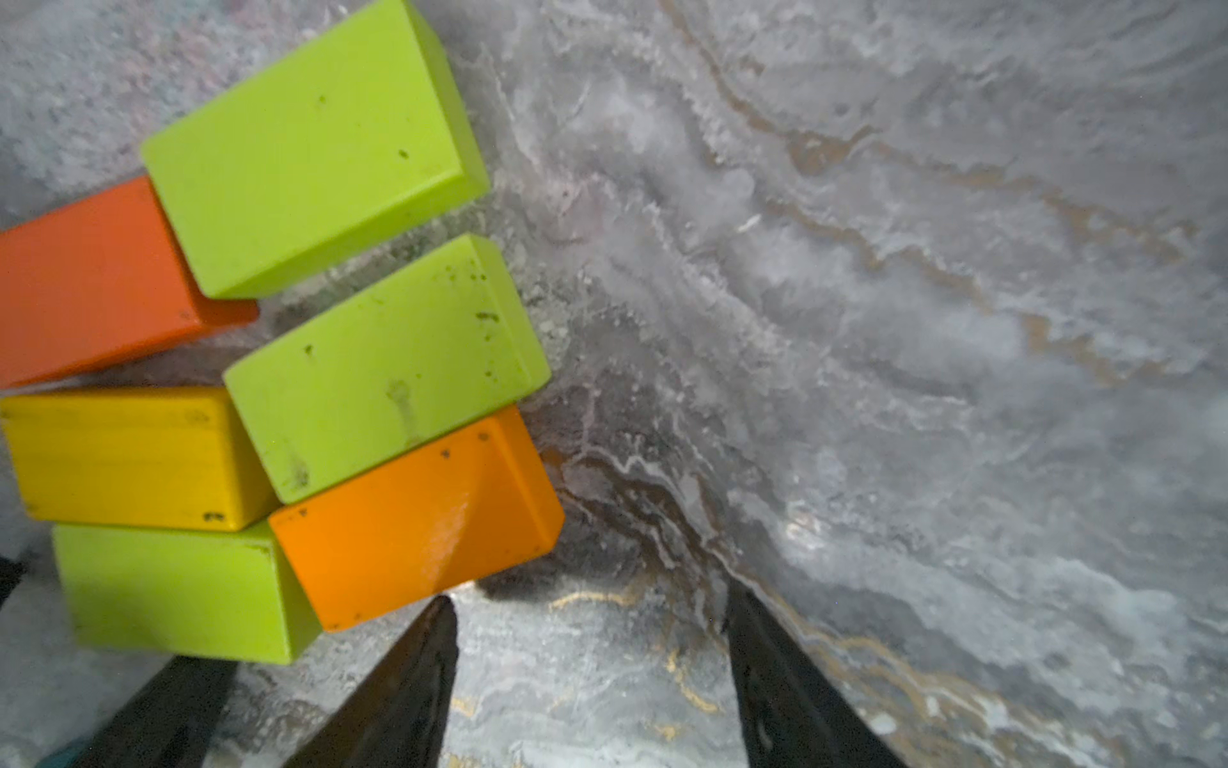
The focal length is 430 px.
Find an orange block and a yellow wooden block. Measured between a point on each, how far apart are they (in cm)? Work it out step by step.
Orange block: at (449, 513), depth ≈ 8.2 cm
Yellow wooden block: at (121, 457), depth ≈ 9.1 cm
Gap in the image plane ≈ 7.4 cm
Depth gap = 9.1 − 8.2 = 0.9 cm
Total distance = √(gap in the image plane² + depth gap²) = √(7.4² + 0.9²) = 7.5 cm
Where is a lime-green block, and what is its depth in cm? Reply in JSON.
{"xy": [189, 593], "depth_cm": 9.4}
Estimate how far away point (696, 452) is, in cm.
9.3
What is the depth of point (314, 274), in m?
0.094
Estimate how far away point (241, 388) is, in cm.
8.3
